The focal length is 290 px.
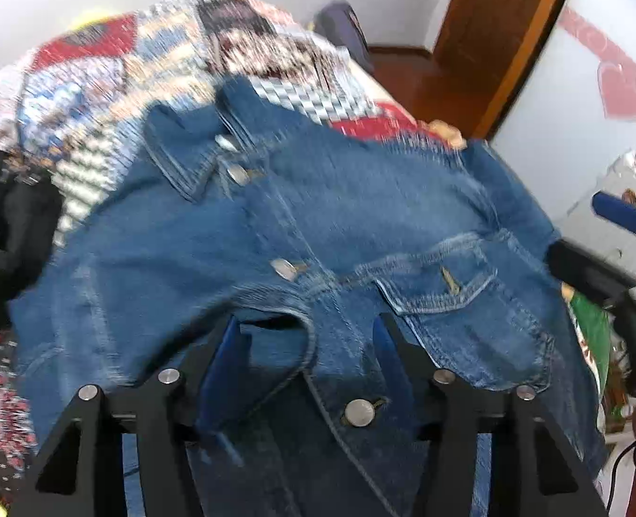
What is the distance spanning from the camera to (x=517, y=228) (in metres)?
0.286

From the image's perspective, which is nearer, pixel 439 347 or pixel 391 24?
pixel 439 347

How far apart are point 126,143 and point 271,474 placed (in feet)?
1.074

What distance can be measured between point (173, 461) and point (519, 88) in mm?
1274

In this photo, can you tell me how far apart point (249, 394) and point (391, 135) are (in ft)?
1.098

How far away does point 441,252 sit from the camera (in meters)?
0.239

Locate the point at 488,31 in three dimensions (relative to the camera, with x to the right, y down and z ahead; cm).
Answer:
(105.0, -133.4, 110.5)

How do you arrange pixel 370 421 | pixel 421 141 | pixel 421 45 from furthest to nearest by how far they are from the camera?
pixel 421 45
pixel 421 141
pixel 370 421

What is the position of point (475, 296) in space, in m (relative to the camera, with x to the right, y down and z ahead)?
(0.131, 0.032, 0.216)

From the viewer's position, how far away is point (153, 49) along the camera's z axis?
382mm

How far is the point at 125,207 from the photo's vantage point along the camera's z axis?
0.678ft

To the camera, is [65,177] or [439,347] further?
[65,177]

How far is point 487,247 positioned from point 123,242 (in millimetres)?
330

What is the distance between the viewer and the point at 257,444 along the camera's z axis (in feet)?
0.418

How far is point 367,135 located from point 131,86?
1.382 ft

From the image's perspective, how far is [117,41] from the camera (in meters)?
0.363

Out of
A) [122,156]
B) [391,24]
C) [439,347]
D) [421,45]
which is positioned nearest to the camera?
[439,347]

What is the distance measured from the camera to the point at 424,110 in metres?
1.305

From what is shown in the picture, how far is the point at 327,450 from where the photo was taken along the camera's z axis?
128 mm

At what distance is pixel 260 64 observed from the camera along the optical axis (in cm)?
40.0

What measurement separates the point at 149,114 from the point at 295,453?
287 mm

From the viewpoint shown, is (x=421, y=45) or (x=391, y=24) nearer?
(x=391, y=24)

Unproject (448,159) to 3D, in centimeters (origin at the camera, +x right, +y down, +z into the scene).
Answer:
(16.5, -12.2, 32.4)
